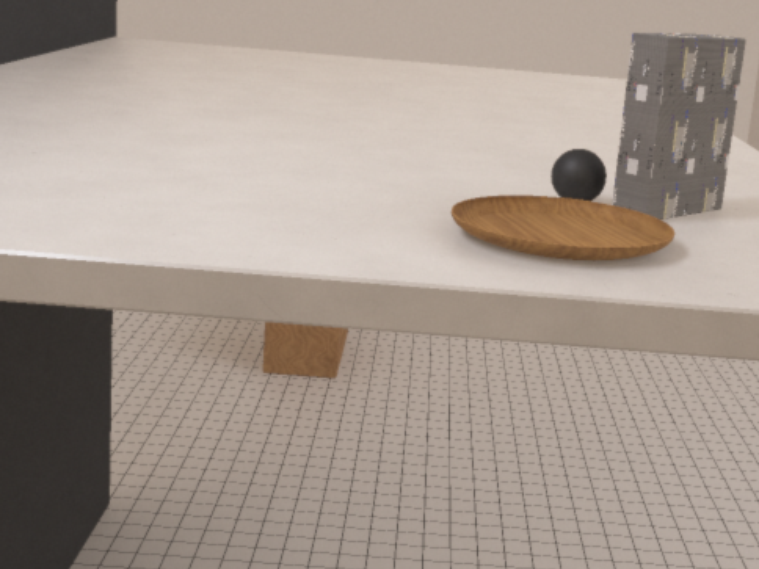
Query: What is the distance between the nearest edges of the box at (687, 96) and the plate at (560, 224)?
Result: 0.026 m
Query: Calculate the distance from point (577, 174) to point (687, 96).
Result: 0.099 m
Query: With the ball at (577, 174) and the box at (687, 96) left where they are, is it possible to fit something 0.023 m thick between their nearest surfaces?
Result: nope
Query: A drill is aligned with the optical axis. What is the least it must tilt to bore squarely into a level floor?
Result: 74°
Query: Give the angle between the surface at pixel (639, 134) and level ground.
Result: 90°
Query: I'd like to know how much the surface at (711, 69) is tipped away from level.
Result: 90°
